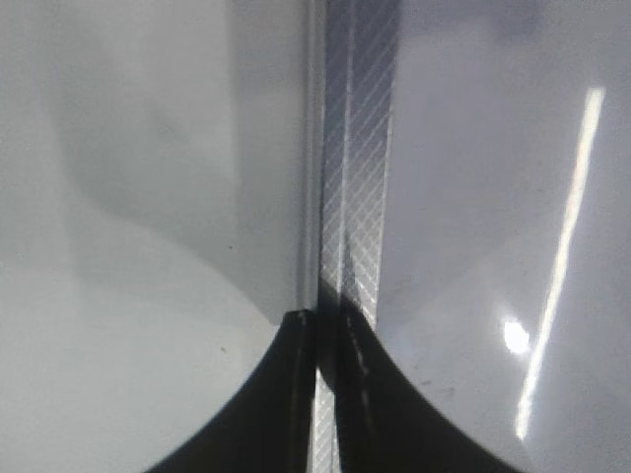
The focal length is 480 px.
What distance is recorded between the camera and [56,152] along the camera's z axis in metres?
0.10

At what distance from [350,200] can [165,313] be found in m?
0.06

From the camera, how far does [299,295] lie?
0.424 ft

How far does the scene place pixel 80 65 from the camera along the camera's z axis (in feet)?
0.32

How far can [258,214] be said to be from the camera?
11.9cm

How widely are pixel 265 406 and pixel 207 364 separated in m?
0.06

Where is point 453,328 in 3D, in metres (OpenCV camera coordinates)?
(0.038, 0.030, 0.136)

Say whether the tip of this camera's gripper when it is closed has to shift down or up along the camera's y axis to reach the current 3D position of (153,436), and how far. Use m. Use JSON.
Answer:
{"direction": "down", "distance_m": 0.024}

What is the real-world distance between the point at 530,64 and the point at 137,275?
10.5 cm

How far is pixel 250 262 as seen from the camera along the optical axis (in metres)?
0.12

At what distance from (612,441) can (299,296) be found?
0.431 ft

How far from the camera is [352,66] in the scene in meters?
0.10

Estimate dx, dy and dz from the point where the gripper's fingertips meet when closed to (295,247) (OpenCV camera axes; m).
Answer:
(-0.008, -0.028, 0.005)

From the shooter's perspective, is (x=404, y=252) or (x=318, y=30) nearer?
(x=318, y=30)

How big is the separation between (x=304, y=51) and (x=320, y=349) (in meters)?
0.07

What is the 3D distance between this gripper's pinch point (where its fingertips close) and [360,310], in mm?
16

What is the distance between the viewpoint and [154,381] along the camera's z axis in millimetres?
129

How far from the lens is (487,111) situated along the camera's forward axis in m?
0.12

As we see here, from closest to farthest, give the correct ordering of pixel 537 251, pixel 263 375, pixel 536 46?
1. pixel 263 375
2. pixel 536 46
3. pixel 537 251

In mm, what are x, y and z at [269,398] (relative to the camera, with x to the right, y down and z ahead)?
(-8, 29, 79)

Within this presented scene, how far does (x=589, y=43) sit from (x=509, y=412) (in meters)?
0.11

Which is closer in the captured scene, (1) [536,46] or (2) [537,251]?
(1) [536,46]

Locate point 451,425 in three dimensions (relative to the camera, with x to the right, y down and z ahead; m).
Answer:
(0.020, 0.031, 0.073)

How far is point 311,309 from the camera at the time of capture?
12.7cm

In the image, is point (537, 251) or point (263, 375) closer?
point (263, 375)

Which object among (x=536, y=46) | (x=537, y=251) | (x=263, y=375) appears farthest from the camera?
(x=537, y=251)

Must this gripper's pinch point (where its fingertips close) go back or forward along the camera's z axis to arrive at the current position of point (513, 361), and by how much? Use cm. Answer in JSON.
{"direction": "forward", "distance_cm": 2.6}
